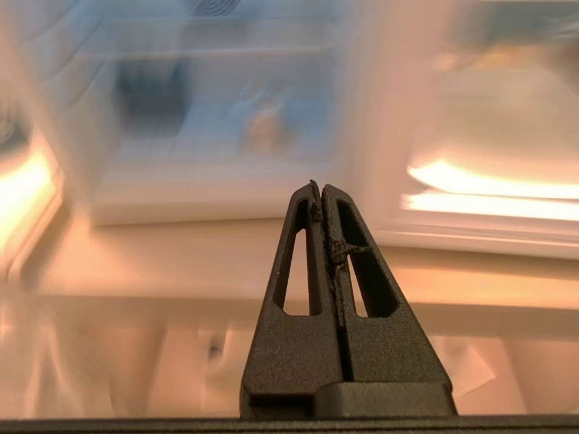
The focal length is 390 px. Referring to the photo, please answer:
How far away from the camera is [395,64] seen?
1.096 ft

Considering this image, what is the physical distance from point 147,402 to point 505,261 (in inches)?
29.83

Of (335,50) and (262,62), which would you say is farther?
(262,62)

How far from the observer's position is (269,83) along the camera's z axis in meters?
0.606

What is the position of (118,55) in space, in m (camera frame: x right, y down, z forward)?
(-0.232, -0.220, 0.529)

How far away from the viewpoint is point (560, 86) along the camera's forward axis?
72.6 centimetres

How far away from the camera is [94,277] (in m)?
0.480

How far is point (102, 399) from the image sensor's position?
83.6 cm

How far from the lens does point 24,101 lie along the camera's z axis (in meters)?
0.383

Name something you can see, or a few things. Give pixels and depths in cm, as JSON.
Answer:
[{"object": "fridge", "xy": [214, 198], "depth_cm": 50.4}]

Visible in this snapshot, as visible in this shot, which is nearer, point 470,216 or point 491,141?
point 470,216

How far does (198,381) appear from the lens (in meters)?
0.882

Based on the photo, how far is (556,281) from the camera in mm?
474

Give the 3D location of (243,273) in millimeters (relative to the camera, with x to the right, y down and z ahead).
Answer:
(-56, 70, 482)

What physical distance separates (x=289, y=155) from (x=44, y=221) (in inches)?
13.17

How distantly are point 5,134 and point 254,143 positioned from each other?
0.397 m

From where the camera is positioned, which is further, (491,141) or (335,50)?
(491,141)

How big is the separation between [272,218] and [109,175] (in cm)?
22.6
